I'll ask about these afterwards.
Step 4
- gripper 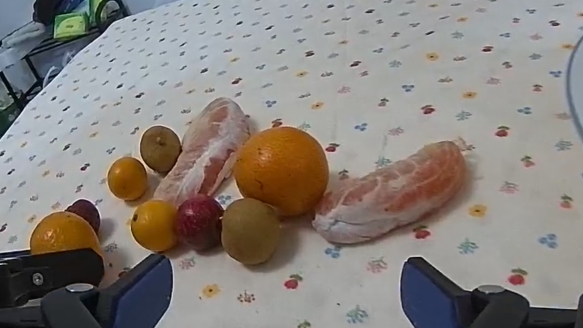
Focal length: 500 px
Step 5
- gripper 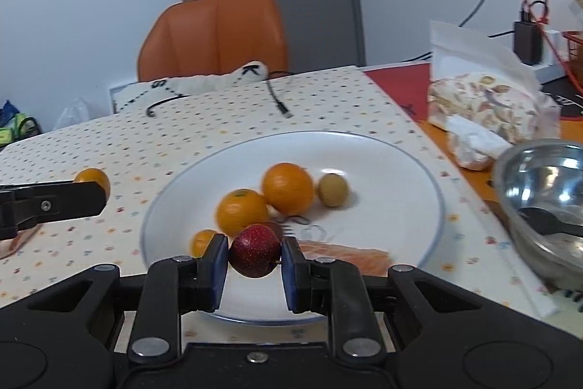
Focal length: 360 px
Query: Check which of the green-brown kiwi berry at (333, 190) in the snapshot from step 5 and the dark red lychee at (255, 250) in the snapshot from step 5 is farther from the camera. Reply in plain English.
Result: That would be the green-brown kiwi berry.
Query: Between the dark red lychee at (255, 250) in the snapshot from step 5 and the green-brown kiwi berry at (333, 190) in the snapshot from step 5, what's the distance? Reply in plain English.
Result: Close to 15.6 centimetres.
